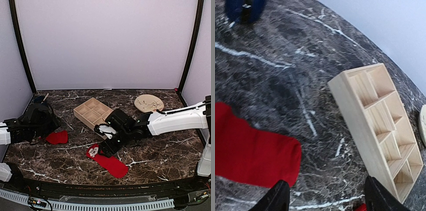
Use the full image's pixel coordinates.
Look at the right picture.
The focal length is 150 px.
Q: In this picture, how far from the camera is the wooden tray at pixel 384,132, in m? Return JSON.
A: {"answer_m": 0.319}
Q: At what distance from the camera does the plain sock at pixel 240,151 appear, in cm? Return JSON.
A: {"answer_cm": 17.7}
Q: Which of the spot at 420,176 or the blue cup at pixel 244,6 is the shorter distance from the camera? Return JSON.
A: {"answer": "blue cup at pixel 244,6"}
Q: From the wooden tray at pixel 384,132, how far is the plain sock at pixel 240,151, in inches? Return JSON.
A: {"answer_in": 11.5}
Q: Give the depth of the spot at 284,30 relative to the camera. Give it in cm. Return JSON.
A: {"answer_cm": 28.6}
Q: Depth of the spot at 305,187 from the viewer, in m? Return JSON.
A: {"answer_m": 0.215}
